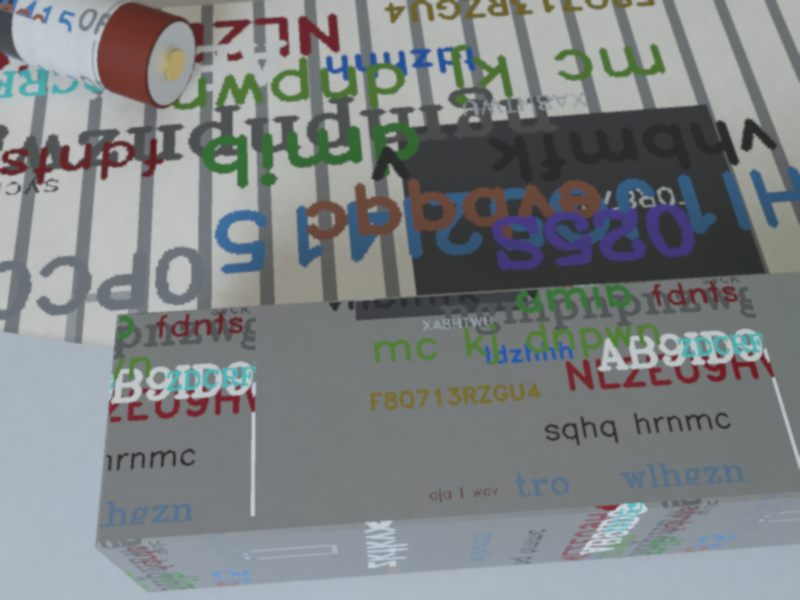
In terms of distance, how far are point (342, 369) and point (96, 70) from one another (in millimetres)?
126

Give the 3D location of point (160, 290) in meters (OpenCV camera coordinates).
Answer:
(-0.061, -0.002, 0.229)

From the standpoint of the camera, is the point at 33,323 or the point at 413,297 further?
the point at 33,323

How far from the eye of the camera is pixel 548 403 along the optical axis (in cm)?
17.1

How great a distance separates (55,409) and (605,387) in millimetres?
128

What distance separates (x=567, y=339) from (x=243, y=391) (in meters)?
0.064

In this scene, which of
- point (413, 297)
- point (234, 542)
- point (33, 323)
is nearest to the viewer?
point (234, 542)

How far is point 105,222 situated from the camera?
239mm

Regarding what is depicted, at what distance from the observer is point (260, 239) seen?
9.32 inches

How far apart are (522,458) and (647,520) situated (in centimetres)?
2.7

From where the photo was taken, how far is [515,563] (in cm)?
19.3

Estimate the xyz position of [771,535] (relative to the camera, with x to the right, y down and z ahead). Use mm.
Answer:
(78, 49, 187)

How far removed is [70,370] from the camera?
21.8cm

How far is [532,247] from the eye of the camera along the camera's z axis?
0.236 m

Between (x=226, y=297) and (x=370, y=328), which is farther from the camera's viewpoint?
(x=226, y=297)

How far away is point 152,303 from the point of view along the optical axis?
0.746ft

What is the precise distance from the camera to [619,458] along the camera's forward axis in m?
0.166

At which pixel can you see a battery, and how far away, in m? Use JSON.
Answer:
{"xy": [103, 45], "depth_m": 0.240}
